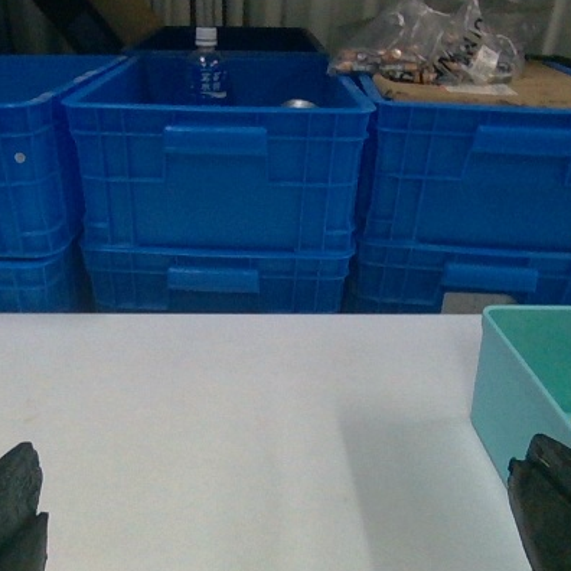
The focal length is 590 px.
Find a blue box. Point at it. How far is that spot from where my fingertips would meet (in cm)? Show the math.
Where the fingertips would meet: at (283, 451), depth ≈ 10.0 cm
Blue box: at (250, 175), depth ≈ 61.0 cm
Forward = object depth − fingertip depth = 61.0 − 10.0 = 51.0 cm
Right of the fingertips ≈ 0.9 cm
Down from the fingertips ≈ -17.4 cm
Distance = √(forward² + right² + down²) = √(51.0² + 0.9² + (-17.4)²) = 53.9 cm
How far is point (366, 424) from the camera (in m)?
0.48
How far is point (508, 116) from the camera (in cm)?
59.9
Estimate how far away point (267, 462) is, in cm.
44.5
